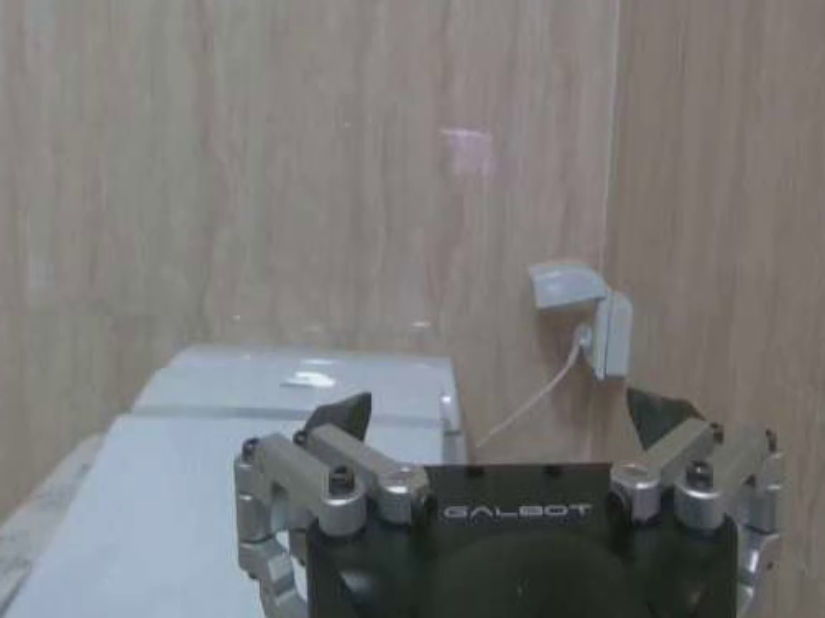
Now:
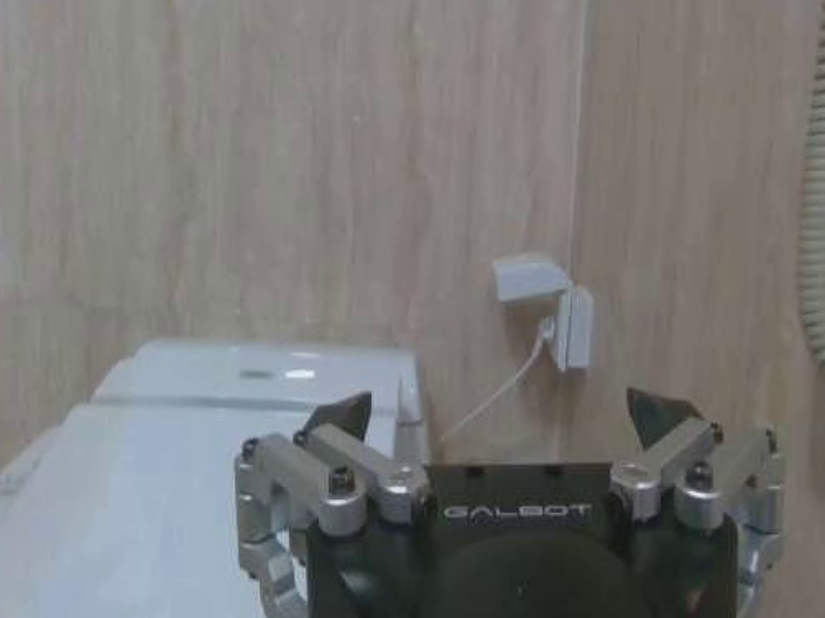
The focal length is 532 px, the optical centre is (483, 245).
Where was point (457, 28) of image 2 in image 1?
[490, 32]
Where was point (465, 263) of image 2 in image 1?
[498, 269]
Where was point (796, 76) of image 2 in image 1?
out of view
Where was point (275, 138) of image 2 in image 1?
[306, 143]
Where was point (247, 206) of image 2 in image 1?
[278, 211]
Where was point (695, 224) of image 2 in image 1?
[758, 232]
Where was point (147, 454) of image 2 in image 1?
[194, 467]
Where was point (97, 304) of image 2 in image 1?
[127, 311]
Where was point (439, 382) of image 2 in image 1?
[471, 389]
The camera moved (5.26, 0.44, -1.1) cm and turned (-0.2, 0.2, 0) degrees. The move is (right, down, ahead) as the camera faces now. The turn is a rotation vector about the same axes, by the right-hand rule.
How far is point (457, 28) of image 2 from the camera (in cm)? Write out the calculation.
In image 1: (490, 32)
Lens distortion: small, but non-square pixels can throw off triangulation
Depth ~ 89.4 cm
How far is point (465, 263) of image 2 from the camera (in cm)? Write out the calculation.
In image 1: (498, 269)
Lens distortion: small
Corrected for the turn = (498, 269) rotated by (0.2, -0.2, 0) degrees = (496, 267)
Parallax in x = 496 - 465 = 31 px
Pixels from centre = 496 - 483 = 13 px
Depth = (focal length * move right - pixels from centre * move ahead) / parallax = (532 * 5.26 - 13 * (-1.1)) / 31 = (2798.32 - (-14.3)) / 31 = 2812.62 / 31 = 90.7 cm
